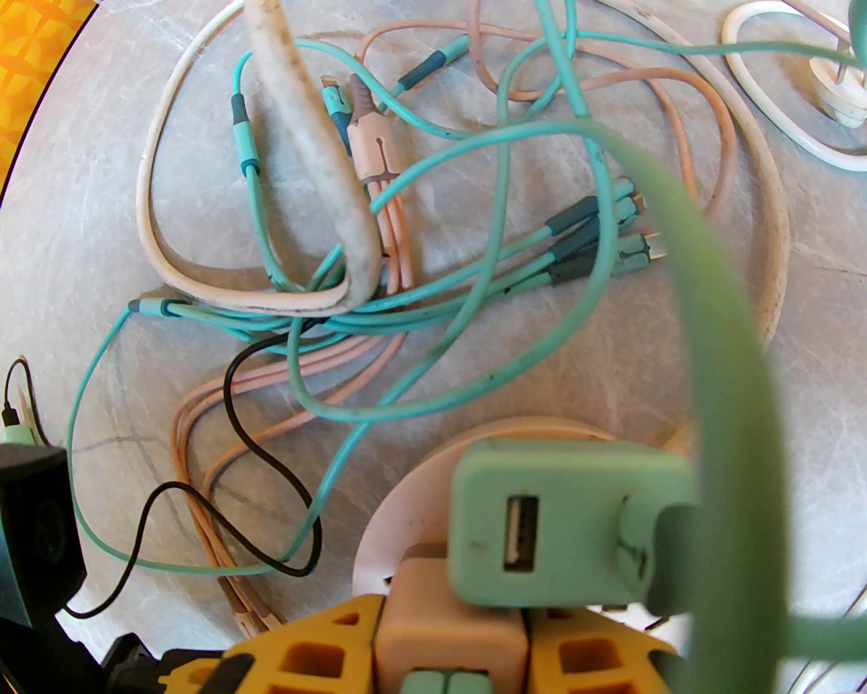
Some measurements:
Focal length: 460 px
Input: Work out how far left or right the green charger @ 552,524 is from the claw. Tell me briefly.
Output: Measured left/right from the fingertips, the green charger @ 552,524 sits 0.6in right.
